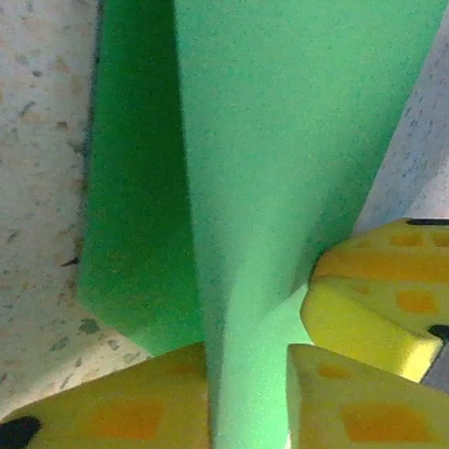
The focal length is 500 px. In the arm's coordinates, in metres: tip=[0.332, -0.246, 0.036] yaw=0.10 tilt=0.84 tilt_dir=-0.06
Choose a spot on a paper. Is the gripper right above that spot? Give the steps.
Paper: pixel (298, 74)
Where the gripper would land: (197, 325)
Gap right in the image ≈ 0.034 m
Gap up in the image ≈ 0.044 m
Image right, in the arm's axes = (cos(yaw), sin(yaw)) = (cos(0.10), sin(0.10)) = (0.995, 0.100)
Image up, in the arm's axes = (-sin(yaw), cos(yaw)) = (-0.100, 0.995)
Move = gap right * image right + gap up * image up = 0.034 * (0.995, 0.100) + 0.044 * (-0.100, 0.995) = (0.029, 0.047) m
Goal = tip + move = (0.332, -0.246) + (0.029, 0.047) = (0.361, -0.199) m
Distance to move = sqrt(0.029^2 + 0.047^2) = 0.055 m
Lined up (within 0.02 m)? 0.055 >= 0.02, so no
